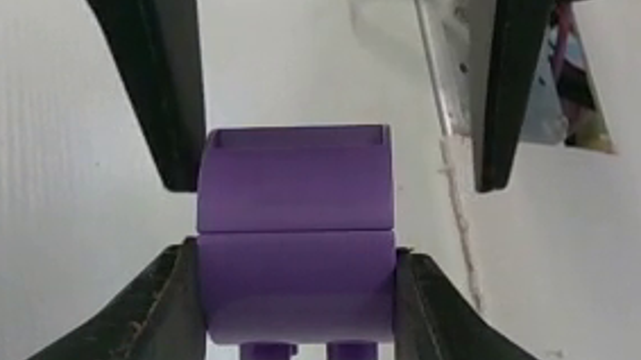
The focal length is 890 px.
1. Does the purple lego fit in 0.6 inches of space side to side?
no
